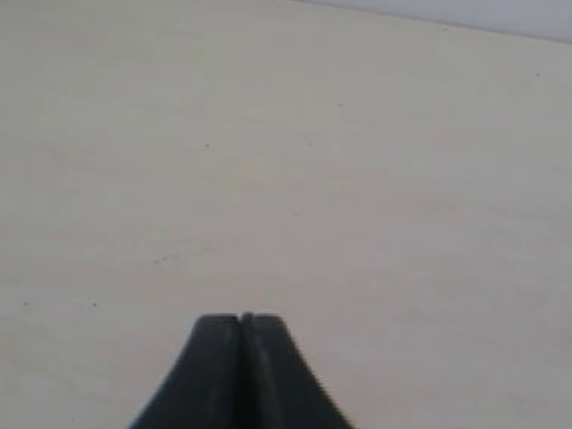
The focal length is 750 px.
Looking at point <394, 82> and point <490, 197>, the one further back is point <394, 82>.
The distance between the lens and point <545, 335> is 16 in.
In this image, the depth of point <306, 35> is roughly 24 in.
Of point <332, 320> and point <300, 93>, the camera is closer to point <332, 320>.
